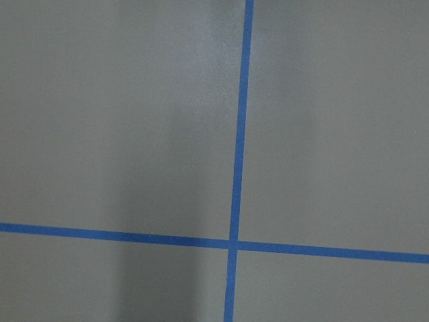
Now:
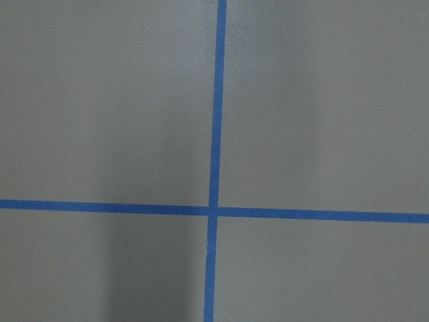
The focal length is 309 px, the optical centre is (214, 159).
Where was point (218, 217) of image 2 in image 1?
[238, 251]
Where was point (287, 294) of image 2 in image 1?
out of view
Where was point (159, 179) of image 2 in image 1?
[183, 212]
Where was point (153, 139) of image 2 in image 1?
[178, 173]
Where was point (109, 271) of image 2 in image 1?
[132, 300]
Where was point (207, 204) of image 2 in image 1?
[228, 238]
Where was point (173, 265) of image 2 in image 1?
[193, 296]
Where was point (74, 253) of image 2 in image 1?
[98, 281]
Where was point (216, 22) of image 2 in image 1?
[240, 65]
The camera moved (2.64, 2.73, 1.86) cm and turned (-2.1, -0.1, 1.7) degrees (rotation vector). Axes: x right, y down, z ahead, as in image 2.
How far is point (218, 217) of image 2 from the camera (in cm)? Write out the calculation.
Match in image 1: (238, 251)
Lens distortion: small
Corrected for the turn = (238, 251) rotated by (2.1, 0.1, -1.7) degrees = (241, 238)
Shift in x = 241 - 218 = 23 px
Pixels from centre = 241 - 214 = 27 px
Depth = (focal length · move right - pixels from centre · move ahead) / shift = (309 · 2.64 - 27 · 1.86) / 23 = (815.76 - 50.22) / 23 = 765.54 / 23 = 33.3 cm
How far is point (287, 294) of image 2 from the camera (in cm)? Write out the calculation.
Match in image 1: out of view, so can't triangulate
Depth ≈ 33.1 cm
